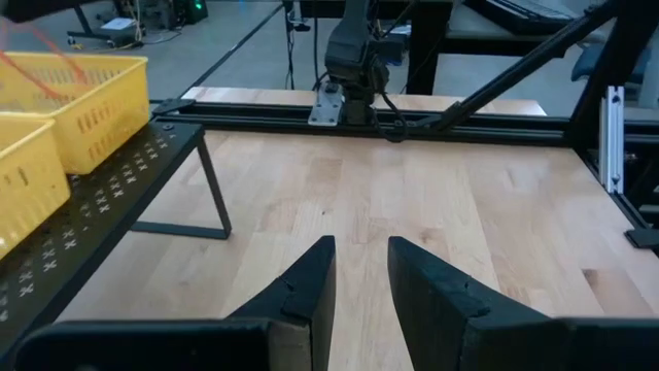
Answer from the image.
Is distance camera to pixel (477, 285) smaller than 0.12 m?
Yes
Is the gap between the camera and pixel (228, 224) smaller than 0.5 m?
Yes
Which sits in front relative to the camera, pixel (200, 186) or pixel (256, 142)?
Pixel (200, 186)
Please report the distance between the lens and pixel (264, 29).
3.929 m
Distance of pixel (104, 212) from camera < 0.5 m?
Yes
What distance separates pixel (18, 208) from the camera?
0.194 m
Checking: how far is pixel (228, 224) from pixel (104, 212)?
0.183 m
